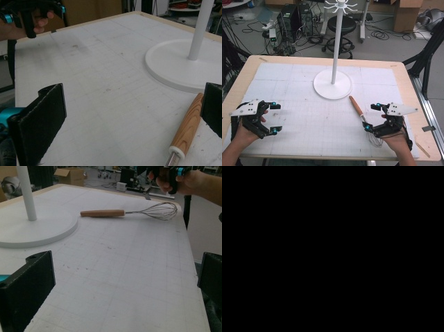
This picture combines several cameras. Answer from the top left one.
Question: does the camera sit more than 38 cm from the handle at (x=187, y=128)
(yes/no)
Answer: No.

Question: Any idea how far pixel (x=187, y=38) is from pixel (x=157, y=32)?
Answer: About 9.9 cm.

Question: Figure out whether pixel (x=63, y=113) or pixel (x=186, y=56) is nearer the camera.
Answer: Pixel (x=63, y=113) sits closer.

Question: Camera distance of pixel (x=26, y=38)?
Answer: Estimated at 55.9 cm.

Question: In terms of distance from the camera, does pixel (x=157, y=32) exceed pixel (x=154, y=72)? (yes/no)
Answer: Yes.

